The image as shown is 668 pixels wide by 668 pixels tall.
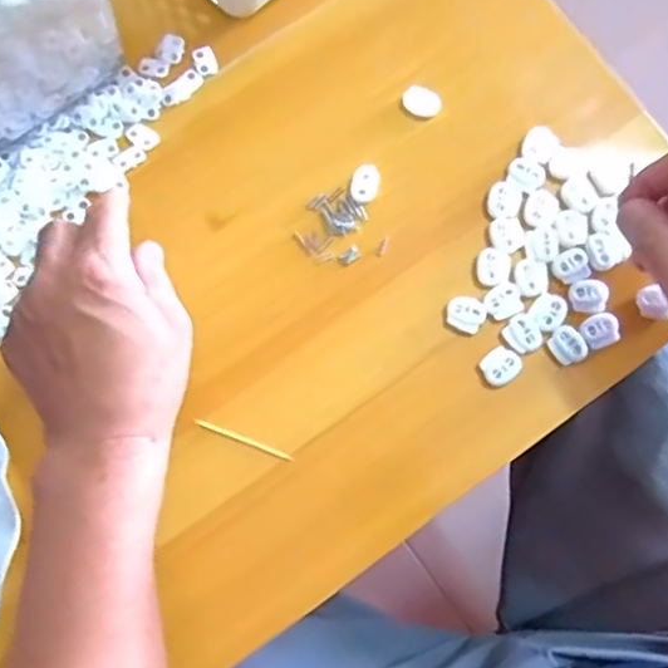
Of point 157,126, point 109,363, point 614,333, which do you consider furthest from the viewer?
point 157,126

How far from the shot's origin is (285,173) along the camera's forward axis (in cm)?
43.9

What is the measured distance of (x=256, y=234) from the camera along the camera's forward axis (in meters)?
0.429

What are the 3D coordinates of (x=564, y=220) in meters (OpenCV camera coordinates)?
(0.137, -0.067, 0.423)

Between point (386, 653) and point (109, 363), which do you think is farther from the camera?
point (386, 653)

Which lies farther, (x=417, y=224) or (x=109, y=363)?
(x=417, y=224)

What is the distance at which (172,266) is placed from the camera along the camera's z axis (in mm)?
422

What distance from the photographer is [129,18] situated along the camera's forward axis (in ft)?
1.569

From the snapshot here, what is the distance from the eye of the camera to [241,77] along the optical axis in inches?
17.92

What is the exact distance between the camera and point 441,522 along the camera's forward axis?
85.3 cm

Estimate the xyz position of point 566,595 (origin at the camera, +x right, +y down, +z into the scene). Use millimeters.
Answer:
(157, 176, 467)

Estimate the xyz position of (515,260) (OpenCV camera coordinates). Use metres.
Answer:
(0.108, -0.044, 0.423)

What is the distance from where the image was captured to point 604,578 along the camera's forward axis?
1.495ft

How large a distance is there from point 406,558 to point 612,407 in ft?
1.495

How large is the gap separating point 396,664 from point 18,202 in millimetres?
376

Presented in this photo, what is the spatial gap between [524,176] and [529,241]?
42mm

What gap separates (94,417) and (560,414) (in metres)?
0.250

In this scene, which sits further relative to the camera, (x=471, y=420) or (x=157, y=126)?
(x=157, y=126)

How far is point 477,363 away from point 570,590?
18.2cm

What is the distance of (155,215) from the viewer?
1.410ft

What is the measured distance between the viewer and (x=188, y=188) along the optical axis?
43.4 centimetres

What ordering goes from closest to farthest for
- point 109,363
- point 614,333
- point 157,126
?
1. point 109,363
2. point 614,333
3. point 157,126

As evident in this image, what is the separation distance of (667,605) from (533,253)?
0.808 feet
